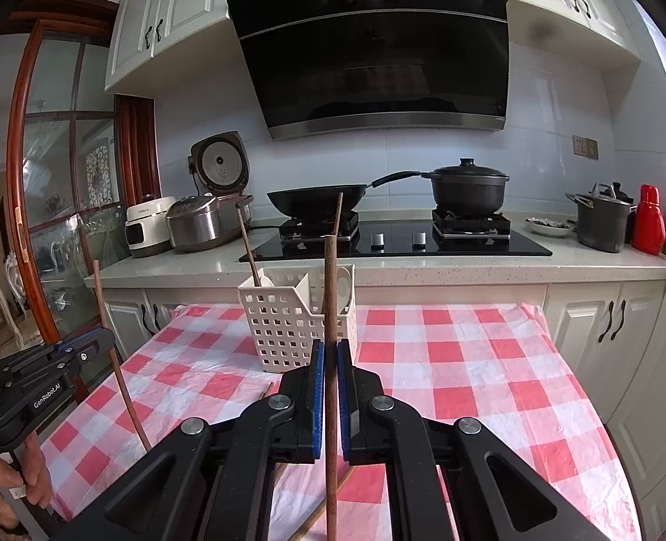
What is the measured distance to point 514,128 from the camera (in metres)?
0.87

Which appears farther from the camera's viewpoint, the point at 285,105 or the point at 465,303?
the point at 285,105

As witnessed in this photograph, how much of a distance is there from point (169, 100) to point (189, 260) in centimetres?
101.4

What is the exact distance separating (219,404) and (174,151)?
1364 mm

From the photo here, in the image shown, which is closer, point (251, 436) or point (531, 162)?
point (251, 436)

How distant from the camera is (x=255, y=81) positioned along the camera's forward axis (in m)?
0.81

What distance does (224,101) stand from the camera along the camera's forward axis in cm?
105.8

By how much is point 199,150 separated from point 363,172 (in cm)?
71.4

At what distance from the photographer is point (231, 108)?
1.07 metres

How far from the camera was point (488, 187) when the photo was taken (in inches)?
25.38

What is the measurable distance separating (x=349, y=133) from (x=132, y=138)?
1180mm

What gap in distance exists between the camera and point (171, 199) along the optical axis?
40.84 inches

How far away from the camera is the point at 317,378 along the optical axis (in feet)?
0.29

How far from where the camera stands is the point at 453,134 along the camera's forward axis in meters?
0.95

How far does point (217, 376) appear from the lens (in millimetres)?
407

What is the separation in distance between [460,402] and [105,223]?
1.80 meters

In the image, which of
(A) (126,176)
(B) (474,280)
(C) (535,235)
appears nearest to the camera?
(B) (474,280)

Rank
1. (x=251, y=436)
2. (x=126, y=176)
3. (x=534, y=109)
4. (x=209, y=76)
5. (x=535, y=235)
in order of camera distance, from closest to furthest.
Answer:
(x=251, y=436) → (x=535, y=235) → (x=534, y=109) → (x=209, y=76) → (x=126, y=176)

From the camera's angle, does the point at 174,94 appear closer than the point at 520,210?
No

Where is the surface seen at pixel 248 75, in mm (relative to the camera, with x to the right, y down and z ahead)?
(-382, -897, 996)

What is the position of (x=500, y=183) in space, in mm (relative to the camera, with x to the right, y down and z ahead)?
(462, -245, 643)

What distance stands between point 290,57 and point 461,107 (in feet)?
2.06

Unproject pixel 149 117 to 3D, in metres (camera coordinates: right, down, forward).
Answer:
(-0.999, -0.853, 1.108)
